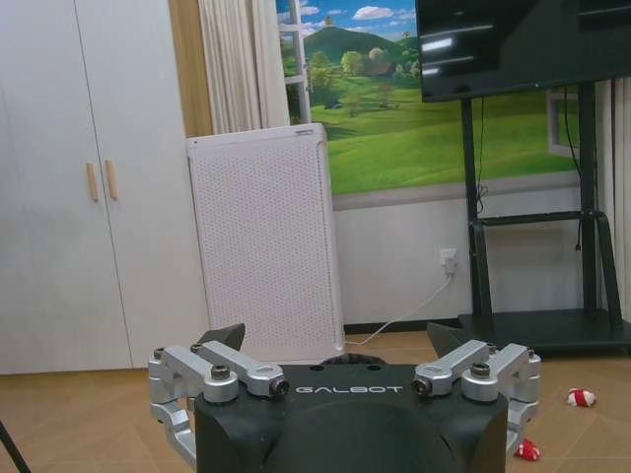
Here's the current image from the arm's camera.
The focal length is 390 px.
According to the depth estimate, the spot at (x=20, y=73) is 1.56 meters from the camera.
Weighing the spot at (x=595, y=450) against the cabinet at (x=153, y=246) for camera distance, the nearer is the spot at (x=595, y=450).
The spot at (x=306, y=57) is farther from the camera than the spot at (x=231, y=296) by 0.37 meters.
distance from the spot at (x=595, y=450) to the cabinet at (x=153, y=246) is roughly 1.65 meters
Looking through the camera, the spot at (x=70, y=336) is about 1.70 meters away.
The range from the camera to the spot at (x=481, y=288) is 1.74 meters.
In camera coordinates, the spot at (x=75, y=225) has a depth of 1.63 meters.
